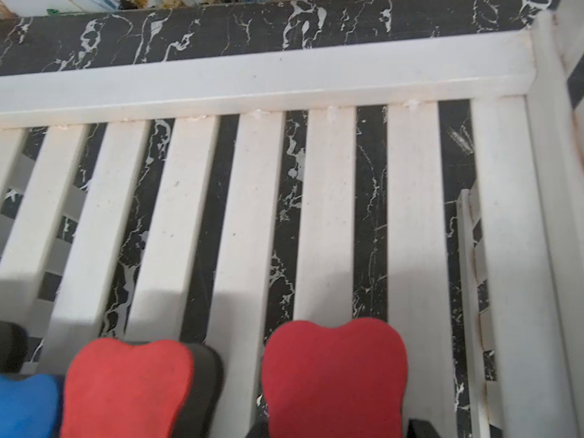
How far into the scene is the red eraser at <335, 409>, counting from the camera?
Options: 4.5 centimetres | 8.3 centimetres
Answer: 8.3 centimetres
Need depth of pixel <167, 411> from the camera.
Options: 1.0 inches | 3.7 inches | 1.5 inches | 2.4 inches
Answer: 3.7 inches
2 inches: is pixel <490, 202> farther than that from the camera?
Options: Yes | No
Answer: Yes
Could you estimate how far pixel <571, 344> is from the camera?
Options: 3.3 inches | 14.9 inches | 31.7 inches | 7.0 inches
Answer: 3.3 inches
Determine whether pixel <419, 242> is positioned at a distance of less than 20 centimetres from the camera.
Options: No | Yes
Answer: Yes
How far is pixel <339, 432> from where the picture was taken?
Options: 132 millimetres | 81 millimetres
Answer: 81 millimetres
